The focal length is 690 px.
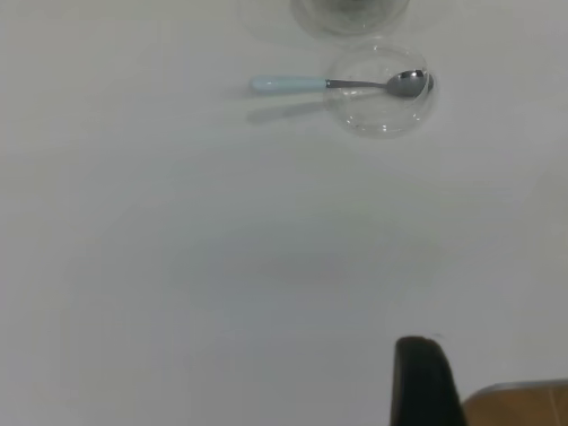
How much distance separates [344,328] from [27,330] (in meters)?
0.218

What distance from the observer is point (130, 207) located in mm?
523

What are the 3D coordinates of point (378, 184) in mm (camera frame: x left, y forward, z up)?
(-72, 522, 21)

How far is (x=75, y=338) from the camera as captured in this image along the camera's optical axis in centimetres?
47.9

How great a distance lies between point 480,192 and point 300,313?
0.539 ft

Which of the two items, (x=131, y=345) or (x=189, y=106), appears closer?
(x=131, y=345)

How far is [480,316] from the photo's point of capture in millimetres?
472

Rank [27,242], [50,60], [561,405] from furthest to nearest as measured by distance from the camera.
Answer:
[561,405] → [50,60] → [27,242]

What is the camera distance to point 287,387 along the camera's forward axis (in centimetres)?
45.6

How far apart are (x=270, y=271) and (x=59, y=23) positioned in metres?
0.297

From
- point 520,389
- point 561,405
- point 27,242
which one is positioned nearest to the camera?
point 520,389

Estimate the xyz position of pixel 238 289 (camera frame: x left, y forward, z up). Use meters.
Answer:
(0.032, 0.489, -0.054)

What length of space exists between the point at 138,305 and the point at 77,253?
0.063m

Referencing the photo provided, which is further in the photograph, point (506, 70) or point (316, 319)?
point (506, 70)

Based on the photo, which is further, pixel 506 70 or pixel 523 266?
pixel 506 70

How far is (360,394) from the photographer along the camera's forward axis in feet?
1.471

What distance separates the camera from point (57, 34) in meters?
0.602

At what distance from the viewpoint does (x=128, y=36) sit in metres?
0.597

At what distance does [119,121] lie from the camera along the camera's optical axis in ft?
1.833

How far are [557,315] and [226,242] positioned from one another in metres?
0.237

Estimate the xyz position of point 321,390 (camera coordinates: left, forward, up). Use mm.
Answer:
(-25, 454, -117)

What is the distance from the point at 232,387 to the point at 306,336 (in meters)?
0.060

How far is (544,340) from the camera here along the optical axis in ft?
1.518
